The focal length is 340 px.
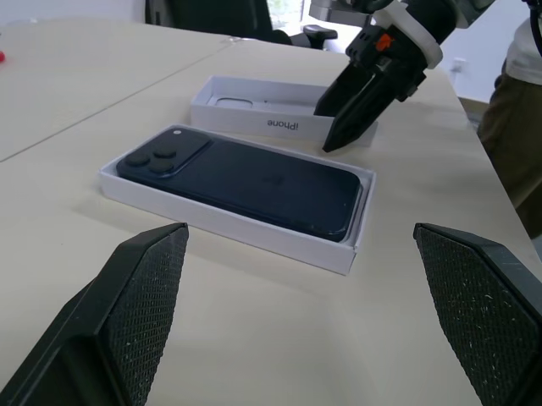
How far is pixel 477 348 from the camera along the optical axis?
0.071 metres

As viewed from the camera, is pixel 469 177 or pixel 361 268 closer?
pixel 361 268

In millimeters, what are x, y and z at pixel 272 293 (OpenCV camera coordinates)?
(-1, 46, 170)

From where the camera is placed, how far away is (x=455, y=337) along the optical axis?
0.262ft

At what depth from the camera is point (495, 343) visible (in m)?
0.066

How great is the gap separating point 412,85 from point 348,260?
0.164 metres

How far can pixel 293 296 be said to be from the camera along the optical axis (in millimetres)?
169

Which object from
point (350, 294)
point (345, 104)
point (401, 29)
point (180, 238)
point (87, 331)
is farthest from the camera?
point (345, 104)

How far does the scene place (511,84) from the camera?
842mm

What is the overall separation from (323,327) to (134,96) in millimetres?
341

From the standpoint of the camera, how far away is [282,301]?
6.55 inches

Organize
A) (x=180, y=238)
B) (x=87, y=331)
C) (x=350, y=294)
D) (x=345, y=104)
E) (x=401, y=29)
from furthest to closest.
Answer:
(x=345, y=104), (x=401, y=29), (x=350, y=294), (x=180, y=238), (x=87, y=331)

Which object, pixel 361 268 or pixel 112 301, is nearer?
pixel 112 301

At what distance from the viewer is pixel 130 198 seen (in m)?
0.215

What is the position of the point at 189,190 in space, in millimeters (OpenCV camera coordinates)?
(-53, -9, 207)

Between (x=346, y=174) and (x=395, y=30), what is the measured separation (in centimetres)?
11.8

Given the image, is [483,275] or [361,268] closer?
[483,275]

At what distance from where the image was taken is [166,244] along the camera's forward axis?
85 millimetres

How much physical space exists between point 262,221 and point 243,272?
33mm

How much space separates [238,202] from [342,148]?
0.144 m

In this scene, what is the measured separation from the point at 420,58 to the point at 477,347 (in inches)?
9.43

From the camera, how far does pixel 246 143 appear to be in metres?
0.264

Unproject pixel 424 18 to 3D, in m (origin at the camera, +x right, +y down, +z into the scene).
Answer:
(0.115, -0.144, 0.251)
